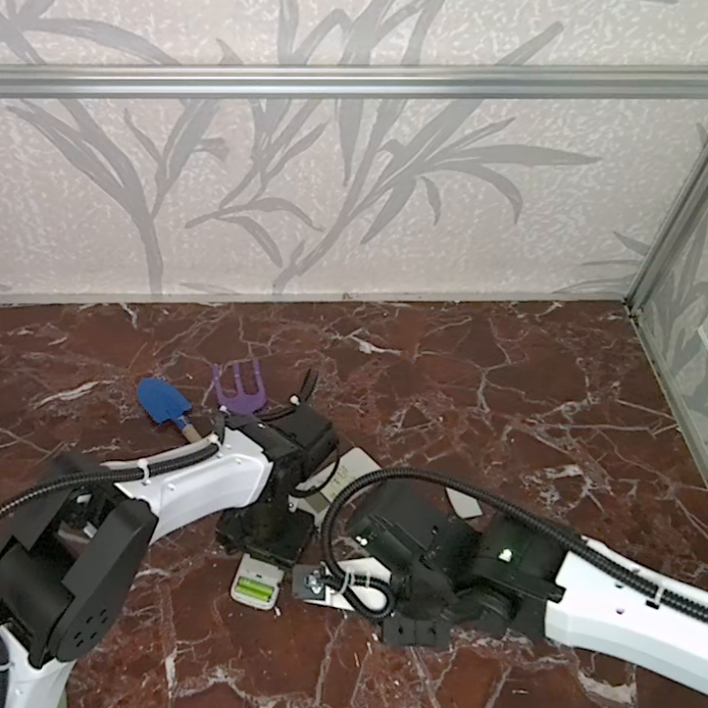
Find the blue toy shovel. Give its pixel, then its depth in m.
(163, 403), 1.111 m
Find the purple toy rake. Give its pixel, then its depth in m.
(240, 401), 1.118 m
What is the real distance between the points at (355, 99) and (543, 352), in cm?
49.9
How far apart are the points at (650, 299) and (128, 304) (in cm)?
87.1
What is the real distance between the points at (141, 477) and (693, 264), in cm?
99.8
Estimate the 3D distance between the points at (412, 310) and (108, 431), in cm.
53.5
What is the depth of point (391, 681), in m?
0.861
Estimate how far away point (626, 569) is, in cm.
50.6
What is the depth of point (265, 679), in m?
0.863
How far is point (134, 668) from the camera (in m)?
0.872
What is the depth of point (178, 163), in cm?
110.0
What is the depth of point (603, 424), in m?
1.096
